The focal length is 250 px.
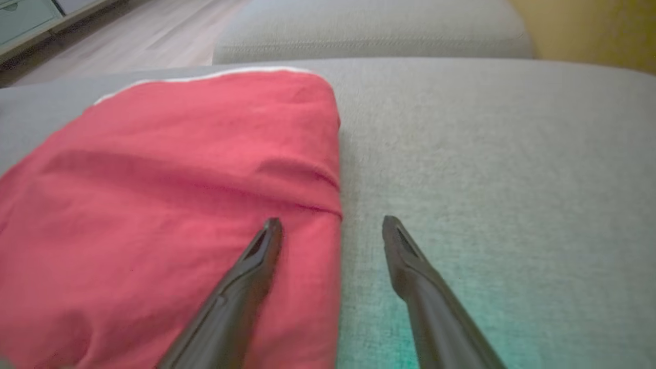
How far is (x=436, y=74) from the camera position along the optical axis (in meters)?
0.22

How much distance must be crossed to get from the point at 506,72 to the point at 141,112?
280 mm

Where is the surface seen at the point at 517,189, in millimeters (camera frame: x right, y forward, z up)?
(103, 136, 9)

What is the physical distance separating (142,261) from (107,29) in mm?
2675

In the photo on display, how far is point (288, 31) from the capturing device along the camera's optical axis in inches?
16.24

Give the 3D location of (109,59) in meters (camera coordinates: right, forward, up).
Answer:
(-1.284, 1.416, 0.856)

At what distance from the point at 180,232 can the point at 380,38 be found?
41.8cm

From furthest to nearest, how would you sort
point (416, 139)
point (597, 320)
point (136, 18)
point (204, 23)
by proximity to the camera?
1. point (136, 18)
2. point (204, 23)
3. point (416, 139)
4. point (597, 320)

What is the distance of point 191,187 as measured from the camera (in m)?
0.10

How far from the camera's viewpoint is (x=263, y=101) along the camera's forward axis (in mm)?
121

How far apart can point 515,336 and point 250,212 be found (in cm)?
11.6

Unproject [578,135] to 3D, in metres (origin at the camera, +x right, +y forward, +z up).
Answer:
(0.167, 0.161, 0.047)

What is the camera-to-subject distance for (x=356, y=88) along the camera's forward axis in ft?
0.70

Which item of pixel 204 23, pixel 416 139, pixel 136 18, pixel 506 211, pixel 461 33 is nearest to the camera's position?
pixel 506 211

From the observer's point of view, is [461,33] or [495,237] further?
[461,33]

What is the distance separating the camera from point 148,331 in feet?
0.25

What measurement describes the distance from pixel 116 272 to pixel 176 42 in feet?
6.13

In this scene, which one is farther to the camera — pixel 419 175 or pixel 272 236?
pixel 419 175

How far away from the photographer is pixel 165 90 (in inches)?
5.25

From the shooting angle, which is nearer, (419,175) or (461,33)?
(419,175)

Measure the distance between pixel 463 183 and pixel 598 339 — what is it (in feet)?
0.28

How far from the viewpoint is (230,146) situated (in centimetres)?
10.5

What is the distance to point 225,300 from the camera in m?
0.07
